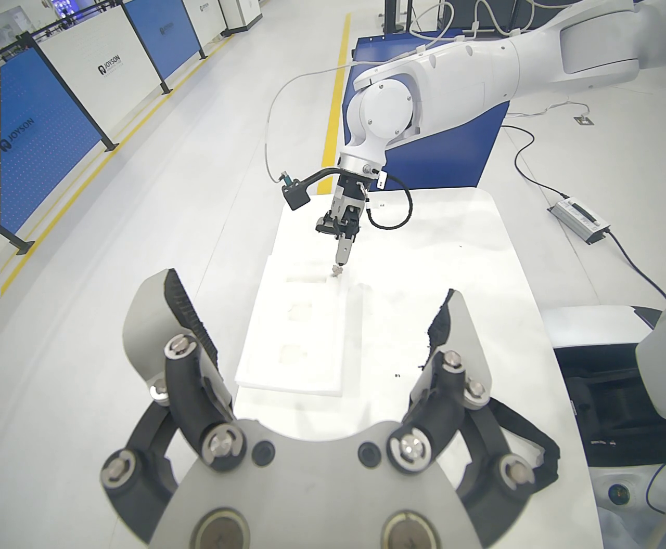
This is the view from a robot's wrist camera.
Operator: camera to the blue cabinet at pixel (442, 156) longer than camera to point (243, 149)? Yes or no?
Robot: No.
Operator: Looking at this photo, would you say point (191, 249) is nearer to the camera than point (545, 508)? Yes or no?
Robot: No.
Operator: What's the distance from my viewpoint to point (358, 215), in meters? No need to be exact. Tell me briefly.
Robot: The camera is 0.4 m from point (358, 215).
Operator: What's the camera's distance to point (409, 22), in meters? No need to be exact. Tell me briefly.
Robot: Depth: 2.5 m.
Operator: Would you say point (269, 92) or point (199, 248) is farther from the camera? Tell me briefly.
Robot: Point (269, 92) is farther.
Operator: How far is point (358, 215) to the blue cabinet at pixel (442, 156), in meters? No need to be exact. Tell me briefly.
Robot: Somewhere around 0.5 m.
Operator: Judging from the image, how far is point (269, 92) from point (243, 149), in meters? No need to be exact. Tell me briefly.
Robot: 1.2 m
